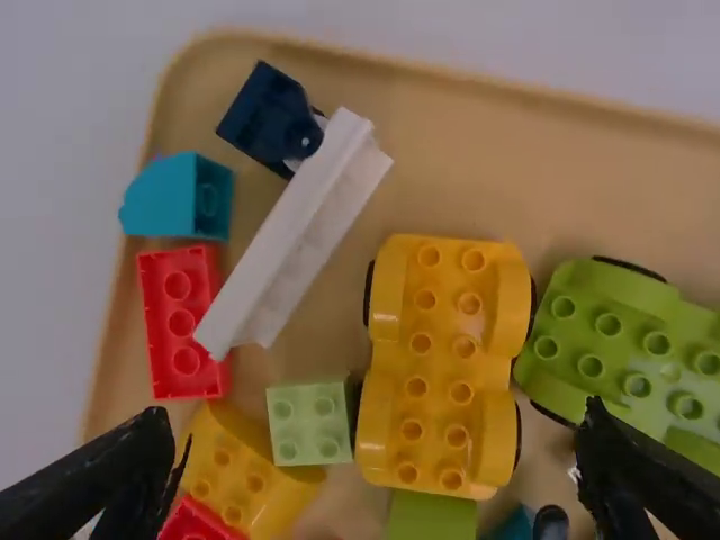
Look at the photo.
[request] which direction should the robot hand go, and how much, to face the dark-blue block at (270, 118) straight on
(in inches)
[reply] 1.5 to the left, 2.1 up
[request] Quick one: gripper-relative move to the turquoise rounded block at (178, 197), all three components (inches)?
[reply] 3.0 to the left, 1.0 up, 3.8 forward
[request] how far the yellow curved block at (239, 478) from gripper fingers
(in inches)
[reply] 4.3
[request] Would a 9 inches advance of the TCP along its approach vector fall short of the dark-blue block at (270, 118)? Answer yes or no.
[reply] no
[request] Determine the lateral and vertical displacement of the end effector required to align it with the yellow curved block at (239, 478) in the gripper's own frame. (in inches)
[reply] 2.1 to the left, 3.1 down
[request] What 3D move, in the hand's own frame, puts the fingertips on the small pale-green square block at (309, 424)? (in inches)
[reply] 0.9 to the left, 2.2 down, 2.3 forward
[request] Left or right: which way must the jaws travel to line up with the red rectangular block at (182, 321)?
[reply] left
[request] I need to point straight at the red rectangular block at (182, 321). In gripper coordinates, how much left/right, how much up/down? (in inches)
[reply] 3.2 to the left, 1.1 down
